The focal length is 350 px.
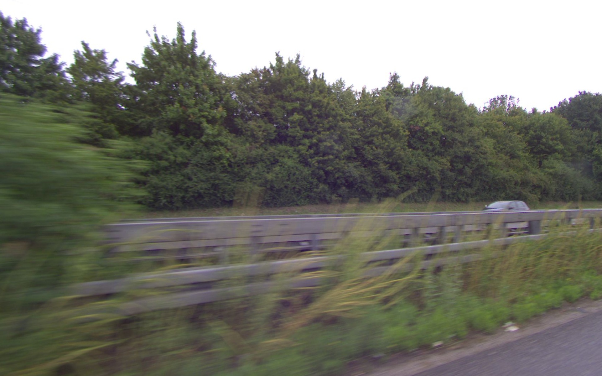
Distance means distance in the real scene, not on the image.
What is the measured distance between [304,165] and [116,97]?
14.7 m

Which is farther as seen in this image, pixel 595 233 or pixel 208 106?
pixel 208 106

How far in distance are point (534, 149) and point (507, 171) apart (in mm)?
18033

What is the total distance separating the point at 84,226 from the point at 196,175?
76.3 feet

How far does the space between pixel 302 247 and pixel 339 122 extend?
2650 cm

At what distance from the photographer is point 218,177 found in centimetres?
2640

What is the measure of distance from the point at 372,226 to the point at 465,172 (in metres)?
38.8

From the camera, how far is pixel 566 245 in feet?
18.6

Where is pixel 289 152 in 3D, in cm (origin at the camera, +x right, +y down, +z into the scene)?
(-95, -289, 2954)

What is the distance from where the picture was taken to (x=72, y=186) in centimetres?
310

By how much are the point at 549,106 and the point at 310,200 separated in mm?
55087

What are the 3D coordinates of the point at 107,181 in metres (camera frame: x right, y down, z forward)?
(-1.80, -0.06, 3.33)

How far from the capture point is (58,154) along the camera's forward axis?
2.92 m

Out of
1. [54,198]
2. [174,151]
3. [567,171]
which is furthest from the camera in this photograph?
[567,171]

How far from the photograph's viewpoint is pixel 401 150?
115 ft

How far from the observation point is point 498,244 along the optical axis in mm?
4598

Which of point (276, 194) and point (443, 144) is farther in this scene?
point (443, 144)

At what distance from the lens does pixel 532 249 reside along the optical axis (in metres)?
5.16

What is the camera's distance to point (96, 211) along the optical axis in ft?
9.67

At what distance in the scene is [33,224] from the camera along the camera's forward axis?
107 inches

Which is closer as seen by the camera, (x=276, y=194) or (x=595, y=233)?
(x=595, y=233)

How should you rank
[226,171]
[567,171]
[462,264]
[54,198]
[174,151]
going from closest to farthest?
1. [54,198]
2. [462,264]
3. [174,151]
4. [226,171]
5. [567,171]

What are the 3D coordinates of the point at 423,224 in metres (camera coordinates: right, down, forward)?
(1.82, 0.52, 5.12)
